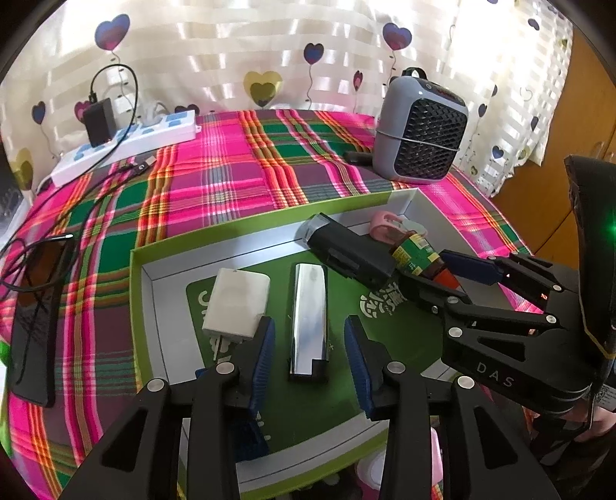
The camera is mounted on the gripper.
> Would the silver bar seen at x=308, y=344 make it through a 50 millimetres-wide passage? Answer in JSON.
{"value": true}
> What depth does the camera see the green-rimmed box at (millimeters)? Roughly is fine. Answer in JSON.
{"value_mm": 105}
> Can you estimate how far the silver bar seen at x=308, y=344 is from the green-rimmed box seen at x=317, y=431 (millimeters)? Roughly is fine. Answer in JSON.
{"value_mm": 51}
